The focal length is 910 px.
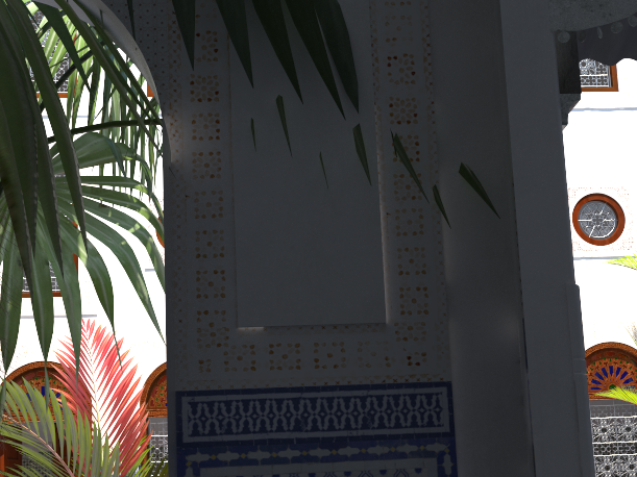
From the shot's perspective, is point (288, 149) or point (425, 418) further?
point (288, 149)

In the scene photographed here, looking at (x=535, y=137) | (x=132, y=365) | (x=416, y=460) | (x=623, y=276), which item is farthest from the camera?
(x=623, y=276)

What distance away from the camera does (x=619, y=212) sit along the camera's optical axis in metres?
6.61

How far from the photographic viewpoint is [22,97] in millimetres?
1239

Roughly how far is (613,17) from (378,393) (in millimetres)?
699

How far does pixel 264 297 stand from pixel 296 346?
10 cm

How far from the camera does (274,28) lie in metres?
1.61

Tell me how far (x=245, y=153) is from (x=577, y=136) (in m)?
5.52

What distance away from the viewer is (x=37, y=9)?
3449mm

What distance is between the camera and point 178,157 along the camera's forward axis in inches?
64.3

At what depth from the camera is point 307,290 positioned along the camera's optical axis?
1578mm

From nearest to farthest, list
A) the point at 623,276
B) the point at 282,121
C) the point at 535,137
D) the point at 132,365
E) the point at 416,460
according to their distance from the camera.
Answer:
the point at 535,137, the point at 416,460, the point at 282,121, the point at 132,365, the point at 623,276

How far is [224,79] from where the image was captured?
1.68 m

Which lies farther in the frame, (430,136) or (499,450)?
(430,136)

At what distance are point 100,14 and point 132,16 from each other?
6 centimetres

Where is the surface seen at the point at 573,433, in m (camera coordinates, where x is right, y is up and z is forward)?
(0.36, -0.28, 1.26)

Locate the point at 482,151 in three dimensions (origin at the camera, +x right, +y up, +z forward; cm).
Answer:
(30, 16, 169)

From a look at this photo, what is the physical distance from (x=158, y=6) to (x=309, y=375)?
2.36 feet

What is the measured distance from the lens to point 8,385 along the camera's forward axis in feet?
14.8

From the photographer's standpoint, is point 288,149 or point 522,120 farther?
point 288,149

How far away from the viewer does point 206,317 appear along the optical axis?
1562mm

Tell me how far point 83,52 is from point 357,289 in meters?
2.27

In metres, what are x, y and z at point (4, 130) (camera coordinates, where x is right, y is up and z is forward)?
(-0.45, 0.15, 1.35)
